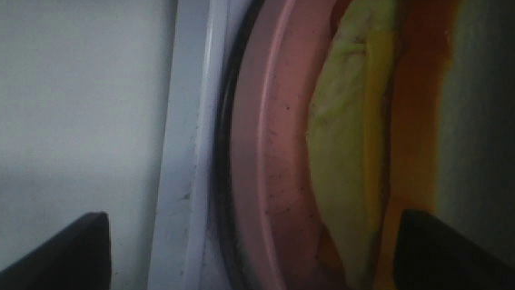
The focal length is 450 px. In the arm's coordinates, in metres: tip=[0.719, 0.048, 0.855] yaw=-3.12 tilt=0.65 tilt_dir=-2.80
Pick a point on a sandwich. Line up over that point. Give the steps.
Sandwich: at (391, 134)
Where the gripper would land: (112, 162)
Error right in the picture ≈ 0.088 m
Error up in the picture ≈ 0.016 m
Picture right, in the arm's axes = (cos(yaw), sin(yaw)) = (cos(-3.12), sin(-3.12)) = (-1.000, -0.022)
Picture up, in the arm's axes = (-sin(yaw), cos(yaw)) = (0.022, -1.000)
Move = error right · picture right + error up · picture up = 0.088 · (-1.000, -0.022) + 0.016 · (0.022, -1.000) = (-0.088, -0.018) m
Goal = tip + move = (0.719, 0.048) + (-0.088, -0.018) = (0.631, 0.030) m
Length of the move = √((-0.088)² + (-0.018)²) = 0.090 m
Already lined up (within 0.02 m)? 0.090 ≥ 0.02, so no
